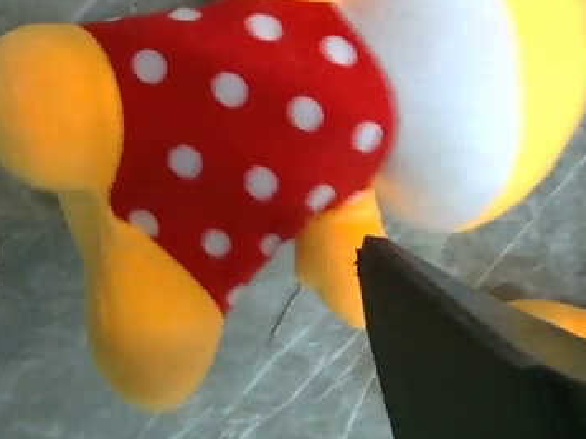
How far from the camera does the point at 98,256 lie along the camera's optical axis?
0.494 ft

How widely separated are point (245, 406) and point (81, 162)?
0.603 feet

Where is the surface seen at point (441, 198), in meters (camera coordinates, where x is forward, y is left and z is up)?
(0.193, -0.042, 0.006)

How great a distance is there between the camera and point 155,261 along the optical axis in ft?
0.500

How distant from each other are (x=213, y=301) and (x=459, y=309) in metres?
0.075

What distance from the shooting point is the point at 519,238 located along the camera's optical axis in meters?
0.376

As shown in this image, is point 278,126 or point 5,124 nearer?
point 5,124

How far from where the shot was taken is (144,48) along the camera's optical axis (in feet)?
0.472

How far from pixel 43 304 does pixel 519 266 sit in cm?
27.5

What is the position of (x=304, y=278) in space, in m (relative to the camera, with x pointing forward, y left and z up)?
(0.205, -0.003, -0.018)

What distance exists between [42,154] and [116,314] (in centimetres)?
4.1

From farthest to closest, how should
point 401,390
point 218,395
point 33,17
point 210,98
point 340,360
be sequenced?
1. point 340,360
2. point 218,395
3. point 33,17
4. point 210,98
5. point 401,390

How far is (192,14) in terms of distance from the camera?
15.4 cm

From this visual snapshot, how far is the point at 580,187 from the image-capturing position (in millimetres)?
394

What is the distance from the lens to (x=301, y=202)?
16.5cm

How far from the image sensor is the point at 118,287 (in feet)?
0.484

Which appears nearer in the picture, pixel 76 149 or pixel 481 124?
pixel 76 149

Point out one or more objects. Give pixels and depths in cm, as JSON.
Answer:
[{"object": "polka-dot doll", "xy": [236, 126], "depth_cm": 15.1}]
